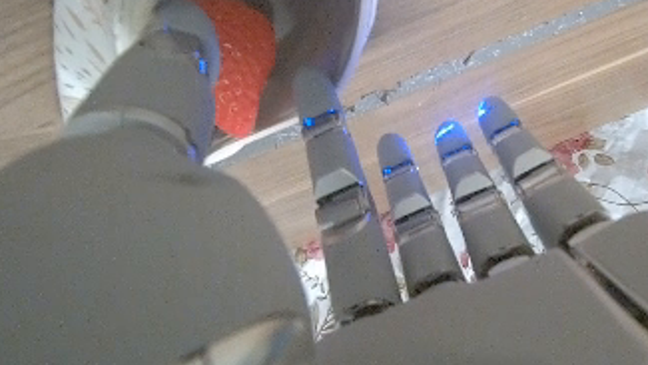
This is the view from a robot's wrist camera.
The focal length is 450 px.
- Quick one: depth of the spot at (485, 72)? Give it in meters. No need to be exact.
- roughly 0.29 m
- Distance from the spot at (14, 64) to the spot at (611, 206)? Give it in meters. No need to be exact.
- roughly 0.48 m
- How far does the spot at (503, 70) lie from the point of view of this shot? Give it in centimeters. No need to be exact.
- roughly 29 cm
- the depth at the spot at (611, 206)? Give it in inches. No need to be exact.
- roughly 17 in
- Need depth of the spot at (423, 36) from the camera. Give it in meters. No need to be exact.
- roughly 0.24 m
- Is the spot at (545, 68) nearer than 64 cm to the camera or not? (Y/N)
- Y
